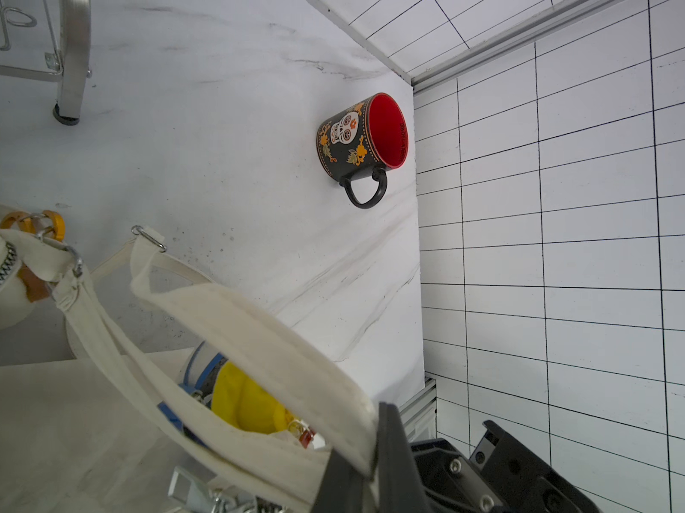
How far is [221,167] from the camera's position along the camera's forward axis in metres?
0.360

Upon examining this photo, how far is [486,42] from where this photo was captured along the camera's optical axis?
1.954 feet

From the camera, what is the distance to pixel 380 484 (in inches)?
2.37

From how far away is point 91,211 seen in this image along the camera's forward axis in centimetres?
27.4

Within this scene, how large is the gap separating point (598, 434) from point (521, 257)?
32.5 cm

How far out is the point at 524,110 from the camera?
57.1 centimetres

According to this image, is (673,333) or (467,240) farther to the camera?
(467,240)

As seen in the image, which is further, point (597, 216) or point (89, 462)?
point (597, 216)

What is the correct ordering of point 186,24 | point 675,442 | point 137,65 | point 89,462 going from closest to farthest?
point 89,462 < point 137,65 < point 186,24 < point 675,442

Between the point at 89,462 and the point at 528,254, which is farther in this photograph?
the point at 528,254

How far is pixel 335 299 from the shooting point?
491 millimetres

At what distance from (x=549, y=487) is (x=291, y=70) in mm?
505

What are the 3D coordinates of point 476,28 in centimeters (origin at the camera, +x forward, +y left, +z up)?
(56.4, -26.8, 42.7)

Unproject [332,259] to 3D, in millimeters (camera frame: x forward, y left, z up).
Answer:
(489, 14, -5)

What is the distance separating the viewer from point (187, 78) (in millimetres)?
335

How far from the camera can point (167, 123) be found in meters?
0.319

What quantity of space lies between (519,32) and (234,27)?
21.42 inches

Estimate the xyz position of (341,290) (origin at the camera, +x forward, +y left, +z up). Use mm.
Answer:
(502, 0, -55)

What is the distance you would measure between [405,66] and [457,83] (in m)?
0.127

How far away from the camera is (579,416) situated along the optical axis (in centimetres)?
51.4

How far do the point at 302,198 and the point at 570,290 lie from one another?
0.515 m

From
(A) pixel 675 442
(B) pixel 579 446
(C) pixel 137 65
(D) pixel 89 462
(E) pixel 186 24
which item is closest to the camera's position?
(D) pixel 89 462

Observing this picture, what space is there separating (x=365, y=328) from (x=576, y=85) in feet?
1.895
